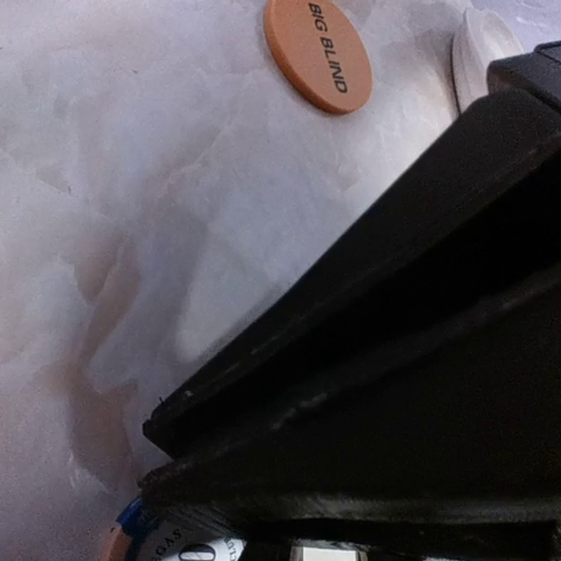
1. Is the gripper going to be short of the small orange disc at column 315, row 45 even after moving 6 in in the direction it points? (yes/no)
No.
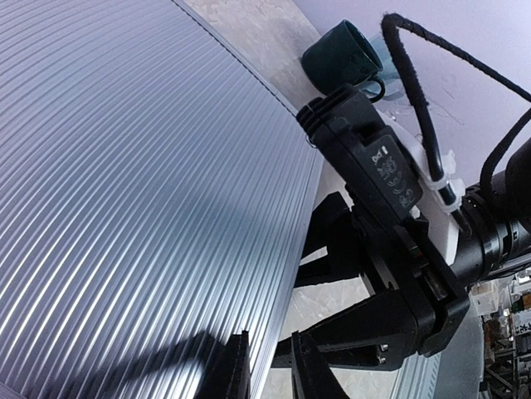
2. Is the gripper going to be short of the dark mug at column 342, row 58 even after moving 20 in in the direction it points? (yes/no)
No.
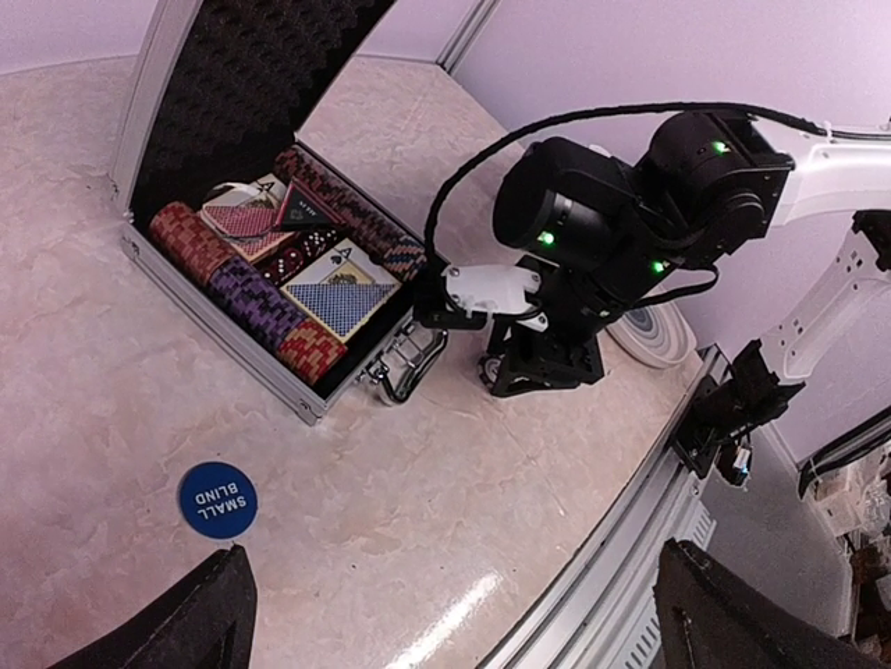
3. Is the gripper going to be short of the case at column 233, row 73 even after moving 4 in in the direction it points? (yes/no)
Yes.
